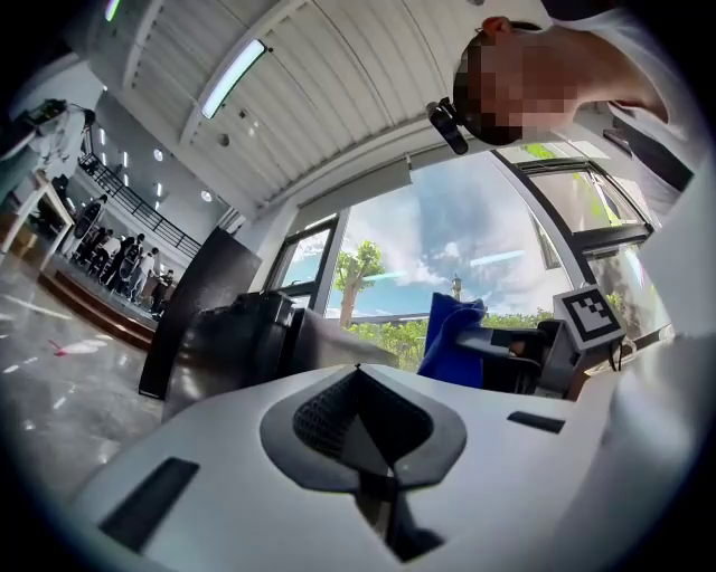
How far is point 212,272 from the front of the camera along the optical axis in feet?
2.812

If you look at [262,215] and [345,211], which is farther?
[262,215]

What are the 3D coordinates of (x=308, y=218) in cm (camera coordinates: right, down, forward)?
(-66.6, -89.9, 216.2)

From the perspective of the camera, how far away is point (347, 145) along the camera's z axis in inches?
77.15

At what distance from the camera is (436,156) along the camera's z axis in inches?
56.50

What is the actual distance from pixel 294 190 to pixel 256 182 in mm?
867

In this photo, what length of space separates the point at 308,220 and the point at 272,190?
54.49 inches

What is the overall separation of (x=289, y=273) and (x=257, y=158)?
6.771 feet

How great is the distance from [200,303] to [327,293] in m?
0.911

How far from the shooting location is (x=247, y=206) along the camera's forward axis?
2844 mm

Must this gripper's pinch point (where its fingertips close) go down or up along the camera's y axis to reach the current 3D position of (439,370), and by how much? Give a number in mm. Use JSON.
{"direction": "down", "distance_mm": 50}

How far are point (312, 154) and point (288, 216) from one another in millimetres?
1004

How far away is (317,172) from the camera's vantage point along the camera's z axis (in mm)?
2156

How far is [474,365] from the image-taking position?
16.8 cm

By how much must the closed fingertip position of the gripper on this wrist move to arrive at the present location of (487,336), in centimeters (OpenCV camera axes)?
(13.3, 0.4, 4.2)

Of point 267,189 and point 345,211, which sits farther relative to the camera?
point 267,189

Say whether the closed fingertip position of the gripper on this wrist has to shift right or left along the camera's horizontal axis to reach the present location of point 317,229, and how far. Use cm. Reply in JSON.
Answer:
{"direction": "left", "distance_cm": 50.3}

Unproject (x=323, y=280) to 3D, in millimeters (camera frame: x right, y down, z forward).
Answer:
(-280, -28, 1397)

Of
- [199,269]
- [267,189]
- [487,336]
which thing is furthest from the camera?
[267,189]

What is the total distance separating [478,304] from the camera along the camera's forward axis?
0.186 metres

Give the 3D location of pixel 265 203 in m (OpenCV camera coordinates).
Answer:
(-1.714, -1.513, 2.766)

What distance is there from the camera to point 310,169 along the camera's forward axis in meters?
2.305

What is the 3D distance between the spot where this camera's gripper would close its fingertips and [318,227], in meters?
2.068

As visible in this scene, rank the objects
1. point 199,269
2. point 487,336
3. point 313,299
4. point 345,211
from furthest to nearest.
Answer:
point 345,211 → point 313,299 → point 199,269 → point 487,336

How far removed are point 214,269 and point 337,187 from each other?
194.7 centimetres

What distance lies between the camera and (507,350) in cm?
13.0

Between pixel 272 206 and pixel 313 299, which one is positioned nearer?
pixel 313 299
